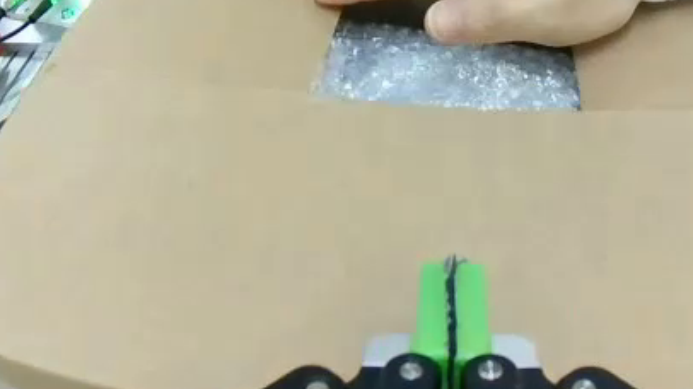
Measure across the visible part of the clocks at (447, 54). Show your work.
Real size ~ 10.6 cm
Edges: (329, 46), (574, 63)
Apparent size = sqrt((574 - 329)**2 + (63 - 46)**2) = 246 px
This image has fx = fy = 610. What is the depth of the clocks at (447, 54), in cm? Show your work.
Distance from the camera = focal length * real size / apparent size = 610 * 10.6 / 246 = 26.3 cm
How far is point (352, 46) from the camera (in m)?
0.26
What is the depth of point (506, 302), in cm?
15.7
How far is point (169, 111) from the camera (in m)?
0.20
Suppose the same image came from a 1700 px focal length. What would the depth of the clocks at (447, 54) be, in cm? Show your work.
Distance from the camera = focal length * real size / apparent size = 1700 * 10.6 / 246 = 73.3 cm
